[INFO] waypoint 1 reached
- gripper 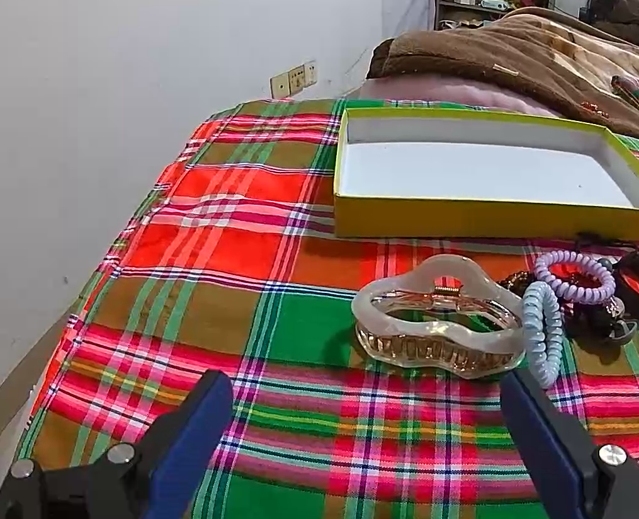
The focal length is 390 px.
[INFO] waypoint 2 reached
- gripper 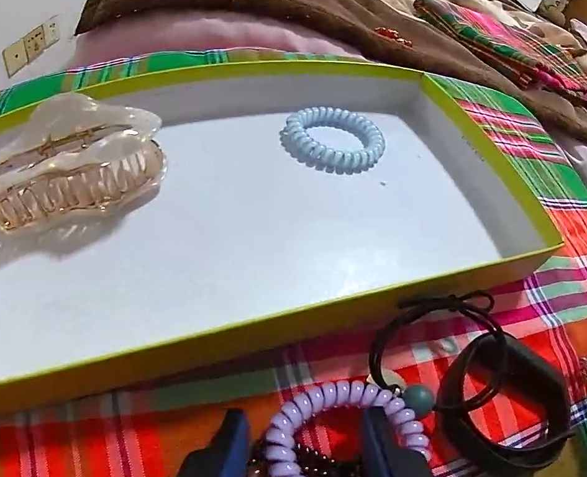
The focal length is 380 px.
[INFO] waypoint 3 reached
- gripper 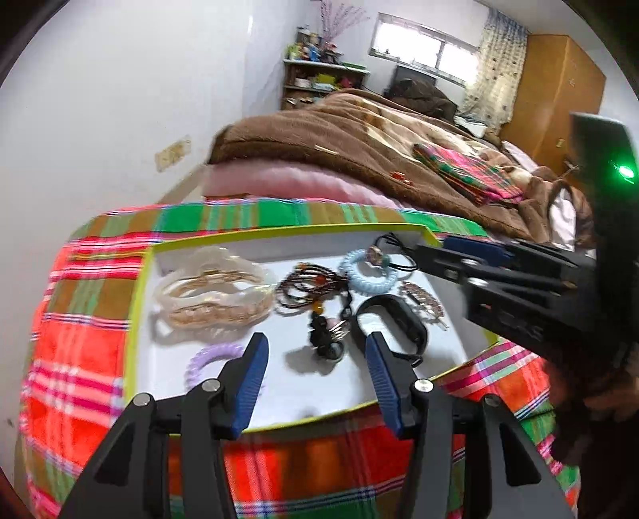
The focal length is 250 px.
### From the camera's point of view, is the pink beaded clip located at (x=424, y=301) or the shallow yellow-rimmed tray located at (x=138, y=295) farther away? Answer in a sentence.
Comparing the shallow yellow-rimmed tray located at (x=138, y=295) with the pink beaded clip located at (x=424, y=301), the object at greater depth is the pink beaded clip.

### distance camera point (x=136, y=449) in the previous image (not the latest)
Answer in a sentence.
Seen from the camera, point (x=136, y=449) in the previous image (not the latest) lies at a depth of 104 mm.

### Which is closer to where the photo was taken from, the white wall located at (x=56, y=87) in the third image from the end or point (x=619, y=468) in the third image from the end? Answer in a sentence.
Looking at the white wall located at (x=56, y=87) in the third image from the end and point (x=619, y=468) in the third image from the end, the camera sits closer to point (x=619, y=468) in the third image from the end.

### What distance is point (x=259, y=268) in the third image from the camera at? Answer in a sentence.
The z-distance from the camera to point (x=259, y=268) in the third image is 171 mm.

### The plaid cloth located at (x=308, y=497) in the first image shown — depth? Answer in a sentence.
The plaid cloth located at (x=308, y=497) in the first image shown is at a depth of 143 mm.

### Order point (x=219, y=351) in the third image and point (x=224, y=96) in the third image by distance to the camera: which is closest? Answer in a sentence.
Weighing point (x=219, y=351) in the third image against point (x=224, y=96) in the third image for camera distance, the nearer is point (x=219, y=351) in the third image.

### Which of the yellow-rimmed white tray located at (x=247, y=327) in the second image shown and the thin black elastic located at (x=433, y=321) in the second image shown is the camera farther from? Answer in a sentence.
Seen from the camera, of the yellow-rimmed white tray located at (x=247, y=327) in the second image shown and the thin black elastic located at (x=433, y=321) in the second image shown the further one is the thin black elastic.

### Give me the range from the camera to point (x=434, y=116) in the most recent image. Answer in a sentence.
Measured from the camera, point (x=434, y=116) in the most recent image is 1642 mm away.

